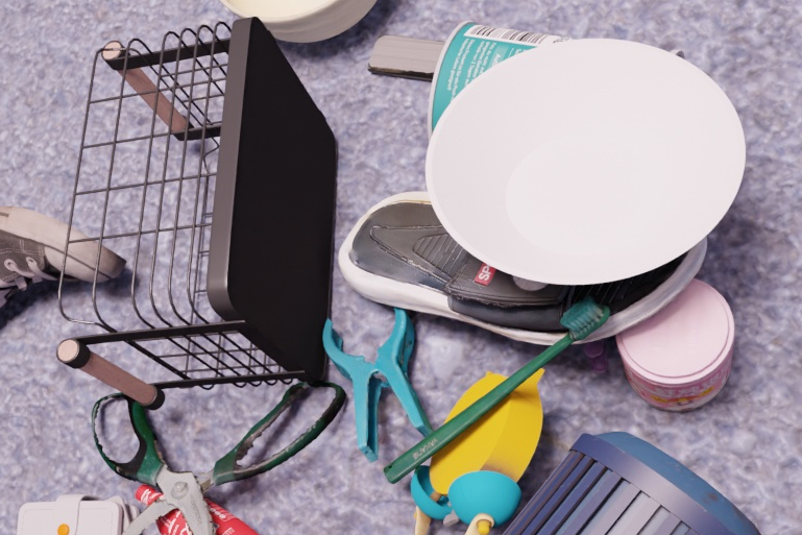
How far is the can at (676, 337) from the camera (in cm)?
58.8
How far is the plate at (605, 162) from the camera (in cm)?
55.0
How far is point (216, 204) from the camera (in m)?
0.602
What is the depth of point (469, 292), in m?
0.580
